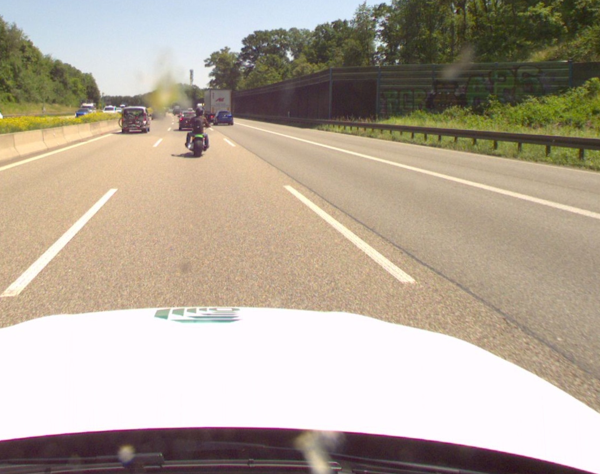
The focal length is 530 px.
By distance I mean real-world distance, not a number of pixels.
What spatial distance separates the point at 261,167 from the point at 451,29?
3048 inches

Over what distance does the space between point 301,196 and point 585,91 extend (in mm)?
28698

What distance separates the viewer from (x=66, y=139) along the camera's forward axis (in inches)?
900

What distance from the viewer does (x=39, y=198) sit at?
28.2 feet

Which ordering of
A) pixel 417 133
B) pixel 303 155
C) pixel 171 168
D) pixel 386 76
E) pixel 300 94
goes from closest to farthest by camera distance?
pixel 171 168 → pixel 303 155 → pixel 417 133 → pixel 386 76 → pixel 300 94

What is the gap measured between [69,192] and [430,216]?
20.0 feet

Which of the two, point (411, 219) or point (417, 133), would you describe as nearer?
point (411, 219)

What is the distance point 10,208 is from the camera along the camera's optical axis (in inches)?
301

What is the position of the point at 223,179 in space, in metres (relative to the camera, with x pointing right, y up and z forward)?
(-1.72, 1.20, 11.44)

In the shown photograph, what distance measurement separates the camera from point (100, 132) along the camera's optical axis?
31670mm

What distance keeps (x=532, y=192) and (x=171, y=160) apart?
936 centimetres

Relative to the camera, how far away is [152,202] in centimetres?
845

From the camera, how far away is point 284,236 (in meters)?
6.54

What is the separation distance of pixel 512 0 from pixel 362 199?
74320 millimetres

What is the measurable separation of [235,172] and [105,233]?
254 inches

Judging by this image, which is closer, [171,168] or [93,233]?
[93,233]

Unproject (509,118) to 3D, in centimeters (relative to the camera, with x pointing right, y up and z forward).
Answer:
(1155, 682, 3230)

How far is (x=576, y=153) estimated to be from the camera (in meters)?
16.6

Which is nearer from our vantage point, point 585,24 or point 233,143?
point 233,143

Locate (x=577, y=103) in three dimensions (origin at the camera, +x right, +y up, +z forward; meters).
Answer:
(14.11, 7.12, 30.27)

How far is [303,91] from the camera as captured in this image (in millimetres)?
51882

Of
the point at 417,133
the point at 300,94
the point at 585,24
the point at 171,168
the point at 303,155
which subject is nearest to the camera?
the point at 171,168

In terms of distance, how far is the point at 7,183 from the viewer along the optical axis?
402 inches
